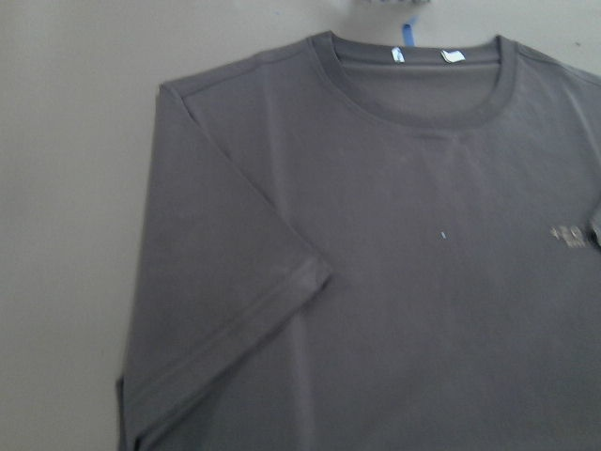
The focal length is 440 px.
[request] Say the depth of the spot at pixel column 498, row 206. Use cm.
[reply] 35.2 cm.
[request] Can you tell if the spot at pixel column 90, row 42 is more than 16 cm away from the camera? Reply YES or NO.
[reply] YES.
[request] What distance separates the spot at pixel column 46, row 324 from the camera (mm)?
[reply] 274 mm.
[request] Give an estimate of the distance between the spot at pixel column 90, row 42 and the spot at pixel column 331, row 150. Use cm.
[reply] 22.2 cm.
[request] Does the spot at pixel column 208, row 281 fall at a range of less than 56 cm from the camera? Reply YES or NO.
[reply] YES.
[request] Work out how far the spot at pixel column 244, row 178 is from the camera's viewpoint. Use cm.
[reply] 33.3 cm.
